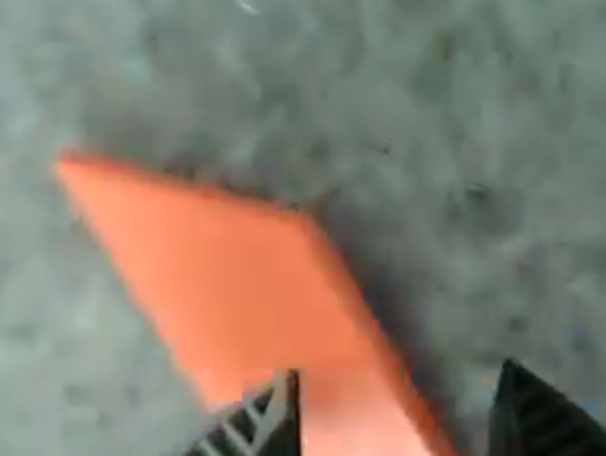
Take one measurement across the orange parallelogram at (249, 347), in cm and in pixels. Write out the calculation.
Actual size ≈ 2.8 cm
Edge pixels: (193, 385), (352, 279)
Apparent size = √((352 - 193)² + (385 - 279)²) = 191 px
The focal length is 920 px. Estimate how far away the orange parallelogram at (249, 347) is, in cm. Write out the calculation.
Depth = focal length × actual size / apparent size = 920 × 2.8 / 191 = 13.5 cm
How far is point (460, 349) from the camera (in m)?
0.13
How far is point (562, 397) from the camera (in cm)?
11.4
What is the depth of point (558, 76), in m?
0.12
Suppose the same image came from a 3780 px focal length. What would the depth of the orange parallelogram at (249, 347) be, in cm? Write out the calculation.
Depth = focal length × actual size / apparent size = 3780 × 2.8 / 191 = 55.4 cm
